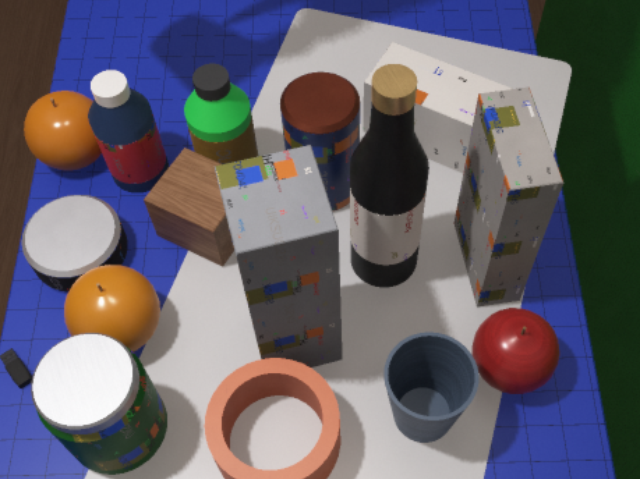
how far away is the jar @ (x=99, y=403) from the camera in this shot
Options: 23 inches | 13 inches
23 inches
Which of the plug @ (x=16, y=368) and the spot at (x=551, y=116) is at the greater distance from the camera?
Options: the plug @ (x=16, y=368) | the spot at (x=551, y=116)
the spot at (x=551, y=116)
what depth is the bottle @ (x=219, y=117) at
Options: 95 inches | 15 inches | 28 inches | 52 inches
28 inches
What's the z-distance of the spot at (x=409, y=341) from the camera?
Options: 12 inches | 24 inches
24 inches
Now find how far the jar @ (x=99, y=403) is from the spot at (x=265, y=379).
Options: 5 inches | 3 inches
5 inches
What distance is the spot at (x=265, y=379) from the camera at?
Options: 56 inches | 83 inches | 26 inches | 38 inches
26 inches
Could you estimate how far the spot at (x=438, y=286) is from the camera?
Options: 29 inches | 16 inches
29 inches
